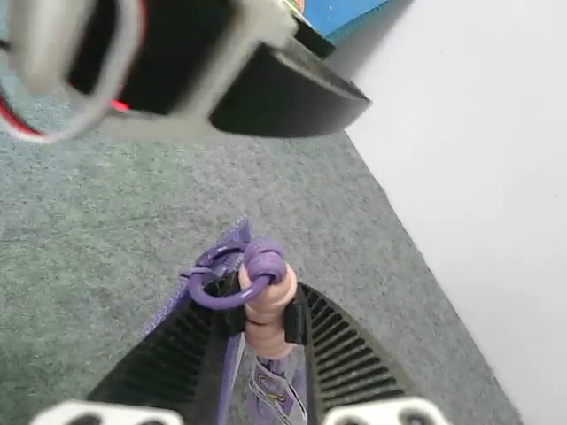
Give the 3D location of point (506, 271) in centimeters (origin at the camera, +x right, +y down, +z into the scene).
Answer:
(24.5, 6.7, 45.9)

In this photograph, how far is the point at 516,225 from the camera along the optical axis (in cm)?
44.3

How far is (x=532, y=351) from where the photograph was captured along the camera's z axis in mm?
448

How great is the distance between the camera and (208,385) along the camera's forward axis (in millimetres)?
88

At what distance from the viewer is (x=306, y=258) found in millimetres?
428

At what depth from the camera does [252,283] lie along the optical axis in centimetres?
10.3

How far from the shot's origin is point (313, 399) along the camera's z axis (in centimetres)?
8.0

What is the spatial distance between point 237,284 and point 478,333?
46.6cm

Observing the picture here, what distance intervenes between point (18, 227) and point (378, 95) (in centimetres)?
45.6

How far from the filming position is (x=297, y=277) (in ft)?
1.35

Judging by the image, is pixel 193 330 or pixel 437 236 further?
pixel 437 236

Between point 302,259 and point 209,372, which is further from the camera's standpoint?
point 302,259

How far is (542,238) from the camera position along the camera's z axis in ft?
1.40

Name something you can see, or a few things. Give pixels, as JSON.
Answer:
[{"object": "purple ring", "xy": [214, 285]}]

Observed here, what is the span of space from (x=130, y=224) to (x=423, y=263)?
1.152ft

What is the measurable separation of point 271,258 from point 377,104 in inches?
19.93

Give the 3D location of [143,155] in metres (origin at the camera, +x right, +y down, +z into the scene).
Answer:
(-0.149, -0.058, 0.403)
